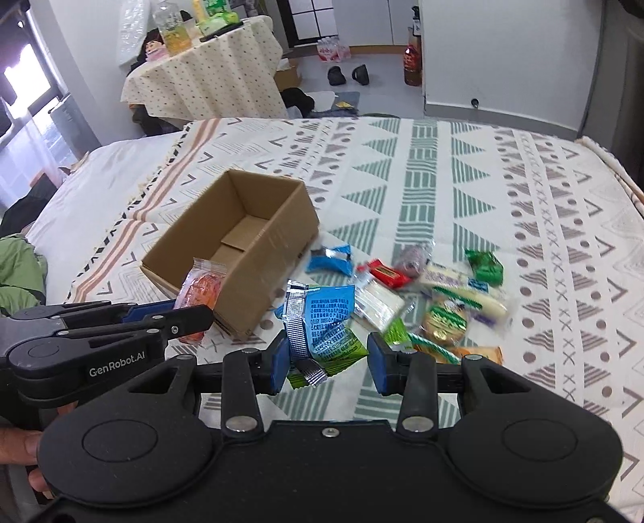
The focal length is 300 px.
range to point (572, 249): 352 millimetres
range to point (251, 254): 322 millimetres
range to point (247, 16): 2182 millimetres
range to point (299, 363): 127 millimetres
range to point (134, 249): 544 millimetres
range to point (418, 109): 1518 millimetres
